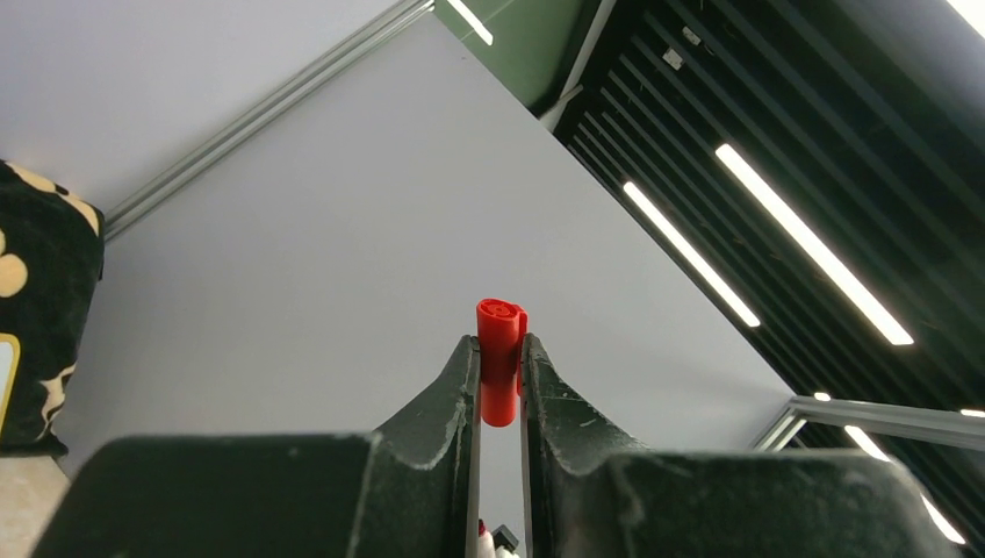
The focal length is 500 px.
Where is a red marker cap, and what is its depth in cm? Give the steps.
Location: (501, 316)
Edge pixels: (501, 301), (501, 426)
Span in the image = 426 - 301 = 125 px
Physical span ≈ 3.6 cm
Depth = focal length · physical span / span in the image = 500 · 3.6 / 125 = 14.4 cm
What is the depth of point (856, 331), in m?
2.505
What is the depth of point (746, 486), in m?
0.032
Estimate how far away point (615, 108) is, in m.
2.865
